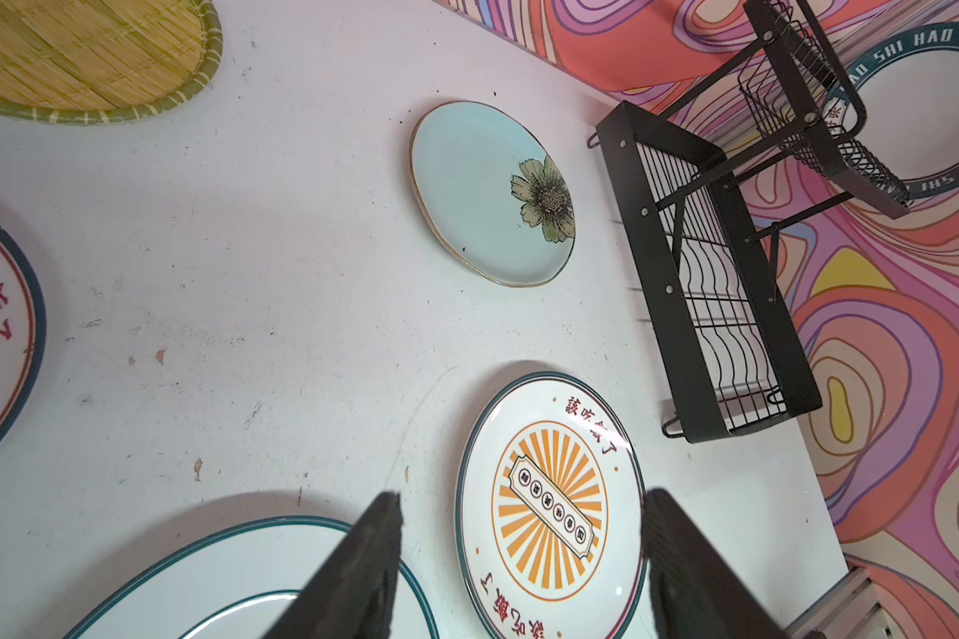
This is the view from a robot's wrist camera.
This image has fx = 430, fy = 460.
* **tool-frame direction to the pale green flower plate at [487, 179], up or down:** down
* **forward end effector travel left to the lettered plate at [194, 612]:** 57 millimeters
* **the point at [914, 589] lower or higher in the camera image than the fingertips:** lower
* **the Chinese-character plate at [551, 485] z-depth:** 370 millimeters
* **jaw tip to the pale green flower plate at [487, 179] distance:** 389 millimeters
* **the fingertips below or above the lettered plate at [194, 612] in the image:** above
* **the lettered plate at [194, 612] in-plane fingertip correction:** left 161 millimeters, then down 148 millimeters
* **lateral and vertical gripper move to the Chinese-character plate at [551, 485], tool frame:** right 25 millimeters, then down 232 millimeters
